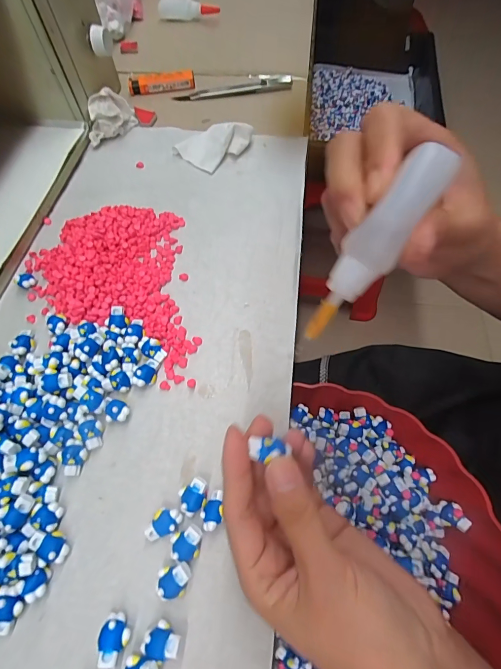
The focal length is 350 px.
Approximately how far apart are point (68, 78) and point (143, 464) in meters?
0.378

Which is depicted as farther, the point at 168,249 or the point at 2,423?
the point at 168,249

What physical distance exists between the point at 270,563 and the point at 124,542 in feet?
0.318

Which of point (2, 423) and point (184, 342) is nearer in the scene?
point (2, 423)

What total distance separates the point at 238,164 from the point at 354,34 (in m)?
0.716

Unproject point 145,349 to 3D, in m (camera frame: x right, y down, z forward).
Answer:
(-0.077, 0.011, 0.252)

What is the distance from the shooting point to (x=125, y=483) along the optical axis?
8.61 inches

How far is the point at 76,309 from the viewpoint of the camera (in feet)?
0.896

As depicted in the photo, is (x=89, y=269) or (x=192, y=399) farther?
(x=89, y=269)

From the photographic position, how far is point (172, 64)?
22.48 inches

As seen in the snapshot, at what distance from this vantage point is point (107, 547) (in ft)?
0.667

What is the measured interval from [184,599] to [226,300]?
0.197 meters

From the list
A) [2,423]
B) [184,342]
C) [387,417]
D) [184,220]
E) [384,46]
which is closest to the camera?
[2,423]

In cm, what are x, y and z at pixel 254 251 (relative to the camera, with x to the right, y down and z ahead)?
(0.3, -7.2, 30.4)

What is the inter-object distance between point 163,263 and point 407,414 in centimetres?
23.5

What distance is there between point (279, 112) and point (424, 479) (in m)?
0.442

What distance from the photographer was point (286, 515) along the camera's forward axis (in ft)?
0.503

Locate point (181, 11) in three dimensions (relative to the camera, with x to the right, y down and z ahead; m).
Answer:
(-0.102, -0.477, 0.514)

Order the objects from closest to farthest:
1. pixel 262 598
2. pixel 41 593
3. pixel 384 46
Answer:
pixel 262 598, pixel 41 593, pixel 384 46

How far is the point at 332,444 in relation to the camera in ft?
0.932

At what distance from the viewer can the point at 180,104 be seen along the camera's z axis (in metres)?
0.426

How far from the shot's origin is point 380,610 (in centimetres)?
13.6

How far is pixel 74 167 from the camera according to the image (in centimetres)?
35.8
